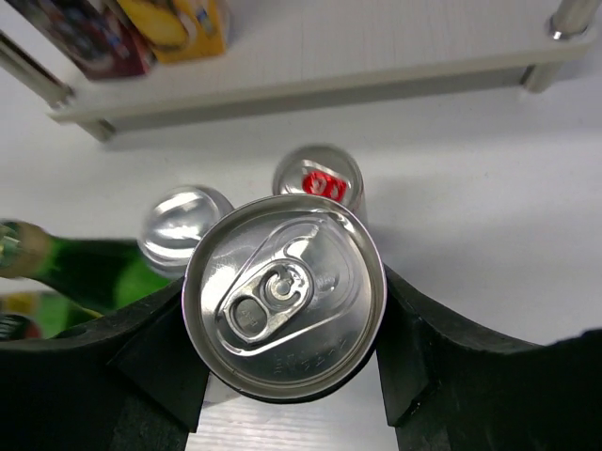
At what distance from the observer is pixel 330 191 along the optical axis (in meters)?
0.206

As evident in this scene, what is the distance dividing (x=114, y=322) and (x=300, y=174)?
0.143 meters

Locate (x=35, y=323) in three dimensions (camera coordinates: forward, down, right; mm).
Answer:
(243, 67, -182)

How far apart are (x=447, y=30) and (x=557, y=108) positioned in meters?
0.129

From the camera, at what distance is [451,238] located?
31.6cm

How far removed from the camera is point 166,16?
0.296 m

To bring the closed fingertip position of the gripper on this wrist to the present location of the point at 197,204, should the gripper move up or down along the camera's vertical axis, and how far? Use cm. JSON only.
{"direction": "up", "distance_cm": 2.9}

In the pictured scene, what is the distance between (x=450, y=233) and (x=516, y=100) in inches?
5.87

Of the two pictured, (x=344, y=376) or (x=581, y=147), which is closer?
(x=344, y=376)

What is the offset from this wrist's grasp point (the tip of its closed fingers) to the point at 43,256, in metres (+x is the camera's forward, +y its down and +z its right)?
(0.033, -0.002, -0.127)

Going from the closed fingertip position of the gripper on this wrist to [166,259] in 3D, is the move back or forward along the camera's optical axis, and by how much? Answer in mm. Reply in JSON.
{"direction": "forward", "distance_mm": 45}

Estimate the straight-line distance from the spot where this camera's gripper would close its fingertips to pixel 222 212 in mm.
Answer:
68

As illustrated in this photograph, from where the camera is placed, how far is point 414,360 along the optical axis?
84 millimetres

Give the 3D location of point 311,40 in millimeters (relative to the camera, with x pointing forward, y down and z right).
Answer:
(332, -165, 3)

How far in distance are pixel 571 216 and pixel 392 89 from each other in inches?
7.85

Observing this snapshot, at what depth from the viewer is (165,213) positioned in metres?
0.204

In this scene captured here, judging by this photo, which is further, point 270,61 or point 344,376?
point 270,61

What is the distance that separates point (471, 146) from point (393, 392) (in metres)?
0.292

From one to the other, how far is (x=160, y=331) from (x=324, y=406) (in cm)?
24.0

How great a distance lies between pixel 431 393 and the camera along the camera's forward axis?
73mm

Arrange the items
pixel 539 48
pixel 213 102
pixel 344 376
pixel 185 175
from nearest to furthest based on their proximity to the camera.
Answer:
1. pixel 344 376
2. pixel 539 48
3. pixel 213 102
4. pixel 185 175

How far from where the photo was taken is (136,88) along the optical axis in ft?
1.164

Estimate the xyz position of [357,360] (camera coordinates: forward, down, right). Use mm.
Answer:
(94, 35, 13)

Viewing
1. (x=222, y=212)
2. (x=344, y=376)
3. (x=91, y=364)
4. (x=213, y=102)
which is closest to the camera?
(x=91, y=364)

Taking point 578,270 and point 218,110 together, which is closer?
point 578,270

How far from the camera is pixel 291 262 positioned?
0.102m

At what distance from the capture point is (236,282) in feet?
0.338
